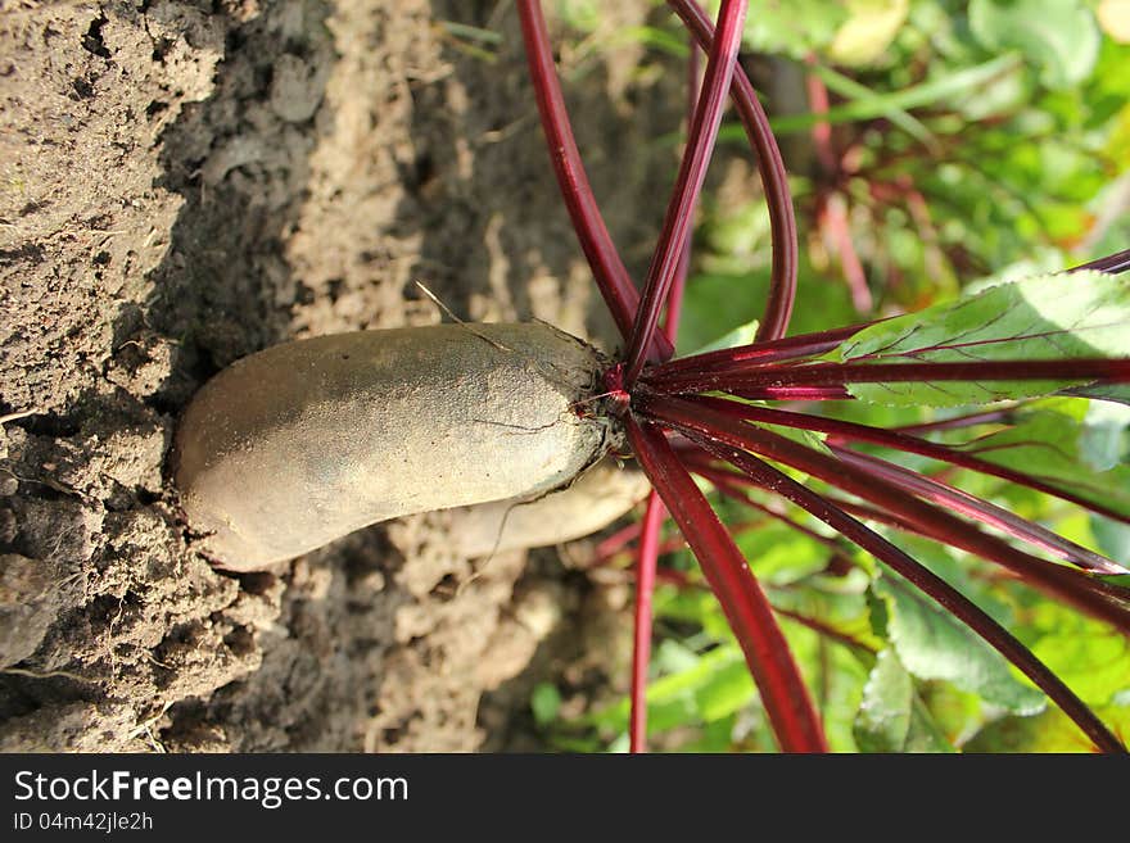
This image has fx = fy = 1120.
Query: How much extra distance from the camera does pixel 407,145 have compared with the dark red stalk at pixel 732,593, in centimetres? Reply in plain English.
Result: Estimated 11.2 cm.
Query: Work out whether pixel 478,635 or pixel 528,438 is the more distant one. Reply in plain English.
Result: It's pixel 478,635.
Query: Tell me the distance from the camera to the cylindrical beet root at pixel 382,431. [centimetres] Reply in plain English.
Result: 28.8 cm.
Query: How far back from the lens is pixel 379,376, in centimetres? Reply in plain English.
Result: Estimated at 29.1 cm.
